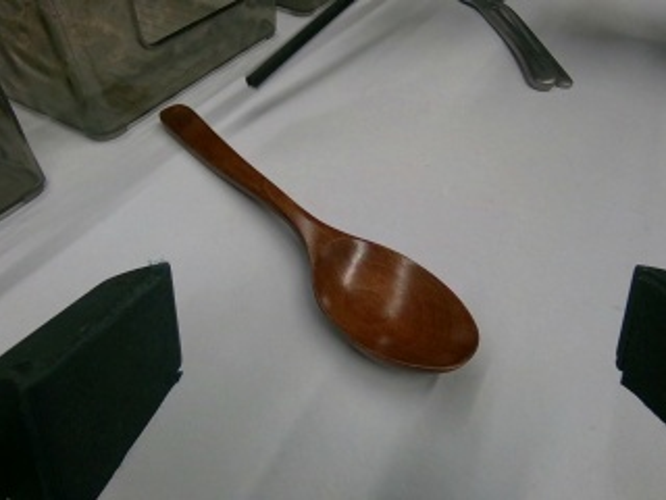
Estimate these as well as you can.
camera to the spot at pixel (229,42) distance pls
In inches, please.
approx. 10.4in
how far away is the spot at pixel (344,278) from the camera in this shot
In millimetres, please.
approx. 160mm
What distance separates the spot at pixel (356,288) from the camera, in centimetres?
approx. 15.8cm
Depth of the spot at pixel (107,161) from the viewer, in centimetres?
approx. 21.1cm
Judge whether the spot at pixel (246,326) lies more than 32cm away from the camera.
no
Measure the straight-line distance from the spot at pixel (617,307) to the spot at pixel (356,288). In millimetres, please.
approx. 110mm
